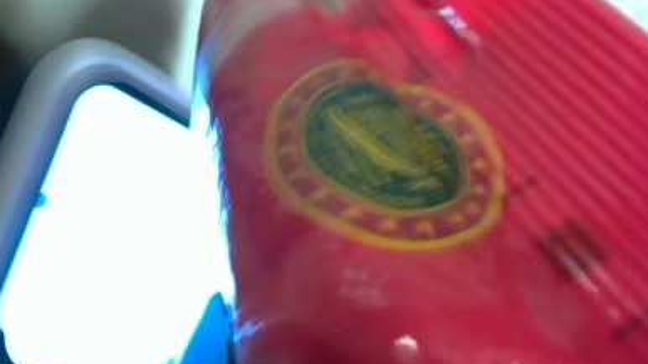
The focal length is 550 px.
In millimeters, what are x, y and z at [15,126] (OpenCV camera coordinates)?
(-77, -14, 127)

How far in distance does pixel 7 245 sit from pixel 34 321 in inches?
0.84

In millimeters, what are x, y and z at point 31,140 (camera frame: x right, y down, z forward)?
(-74, -10, 129)

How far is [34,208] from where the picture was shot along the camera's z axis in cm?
13.2

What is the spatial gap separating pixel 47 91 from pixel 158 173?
4.4cm

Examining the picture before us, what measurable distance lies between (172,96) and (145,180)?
0.031 metres

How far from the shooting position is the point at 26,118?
128 millimetres

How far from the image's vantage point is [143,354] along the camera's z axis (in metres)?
0.165

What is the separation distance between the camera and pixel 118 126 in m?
0.151

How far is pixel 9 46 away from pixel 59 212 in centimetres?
11.9

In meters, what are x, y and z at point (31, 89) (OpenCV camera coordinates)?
(-0.075, -0.024, 0.130)

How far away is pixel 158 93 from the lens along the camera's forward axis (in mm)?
167

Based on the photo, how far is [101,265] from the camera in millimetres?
150

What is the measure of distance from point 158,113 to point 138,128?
10 mm

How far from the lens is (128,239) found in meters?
0.157

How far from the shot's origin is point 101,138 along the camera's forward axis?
146mm

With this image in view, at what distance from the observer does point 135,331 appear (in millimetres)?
161
